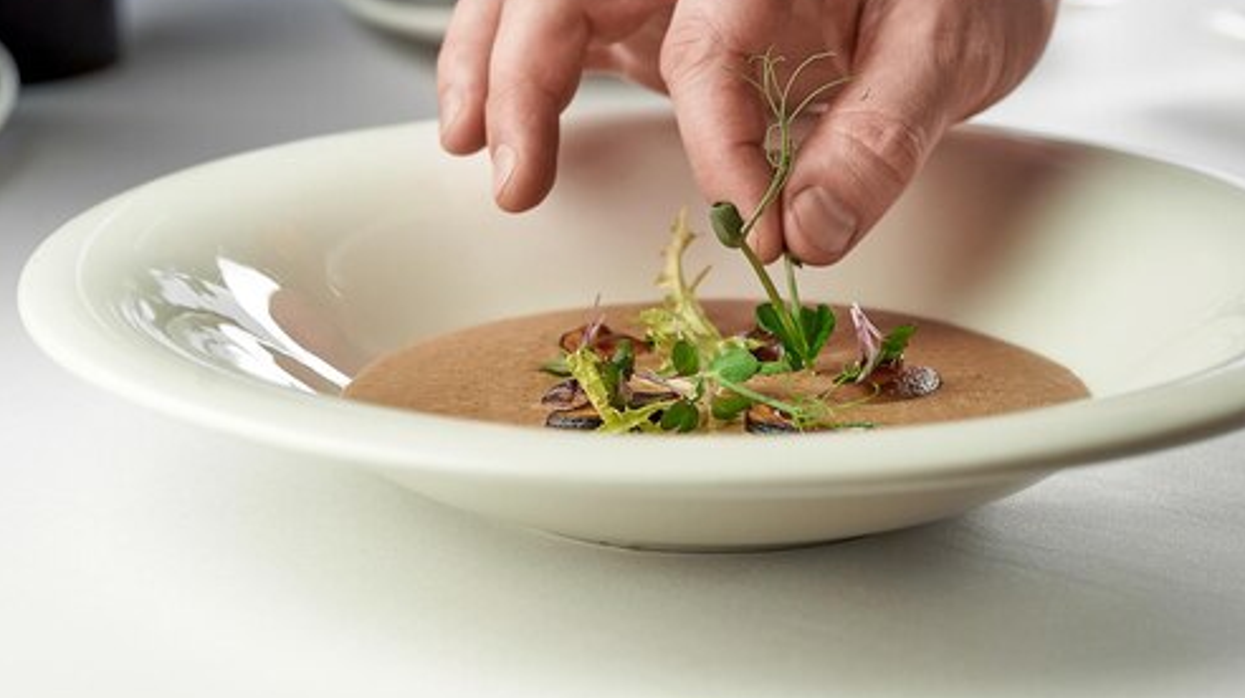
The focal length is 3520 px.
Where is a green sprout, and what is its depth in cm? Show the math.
Pixel: (737, 228)
Opposite edges: (773, 51), (793, 370)
Size in the image = sqrt((793 - 773)^2 + (370 - 51)^2) = 320 px
True size ≈ 6.5 cm
Distance = focal length * true size / size in the image = 3520 * 6.5 / 320 = 71.5 cm
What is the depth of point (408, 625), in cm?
65.1
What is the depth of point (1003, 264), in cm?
77.8
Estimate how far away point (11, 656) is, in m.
0.646
